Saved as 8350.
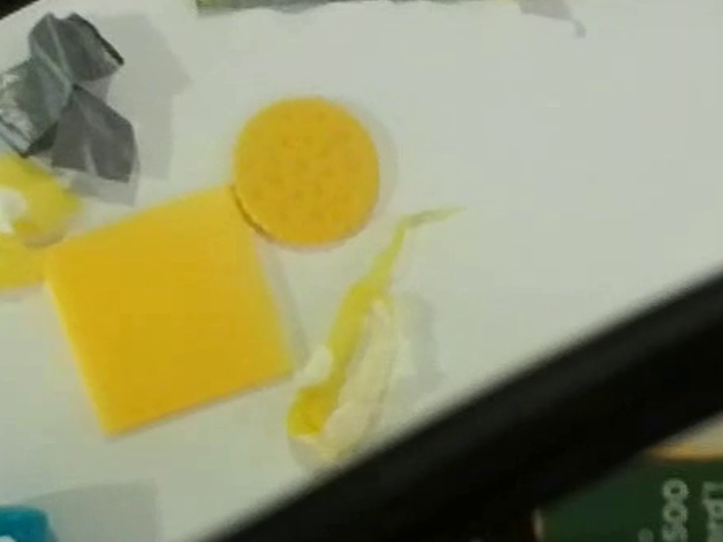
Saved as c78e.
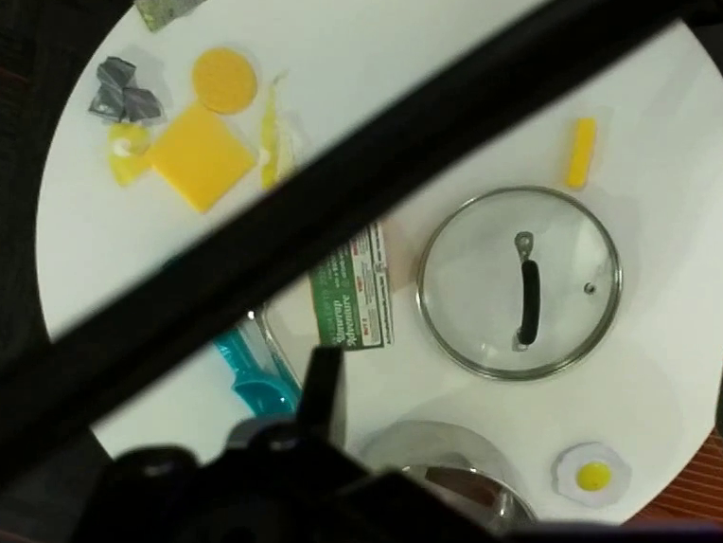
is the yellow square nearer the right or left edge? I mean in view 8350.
Left
